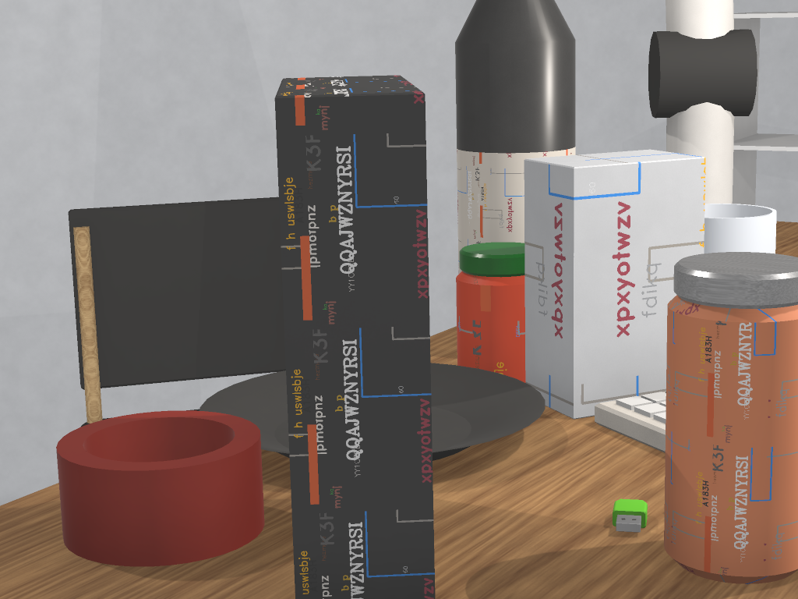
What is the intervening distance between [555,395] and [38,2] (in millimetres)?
2681

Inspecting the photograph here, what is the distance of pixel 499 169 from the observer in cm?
101.8

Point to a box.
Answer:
(605, 271)

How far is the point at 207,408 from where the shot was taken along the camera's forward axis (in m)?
0.876

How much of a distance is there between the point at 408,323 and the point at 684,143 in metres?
0.731

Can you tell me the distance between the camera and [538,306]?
92.7 cm

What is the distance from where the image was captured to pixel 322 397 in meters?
0.598

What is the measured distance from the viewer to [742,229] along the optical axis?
1.021m

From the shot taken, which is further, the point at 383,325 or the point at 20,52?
the point at 20,52

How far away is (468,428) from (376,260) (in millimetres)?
306

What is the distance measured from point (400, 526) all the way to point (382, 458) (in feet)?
0.105

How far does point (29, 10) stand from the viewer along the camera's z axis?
3311 millimetres

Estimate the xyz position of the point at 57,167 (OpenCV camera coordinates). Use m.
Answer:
(-0.817, -0.316, 3.395)

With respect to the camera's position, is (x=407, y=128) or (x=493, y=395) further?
(x=493, y=395)

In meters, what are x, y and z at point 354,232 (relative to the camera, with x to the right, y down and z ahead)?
(-0.018, -0.027, 0.585)

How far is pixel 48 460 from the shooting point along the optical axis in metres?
3.522

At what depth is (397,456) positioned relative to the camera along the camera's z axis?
0.605m

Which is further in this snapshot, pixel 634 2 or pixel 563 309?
pixel 634 2
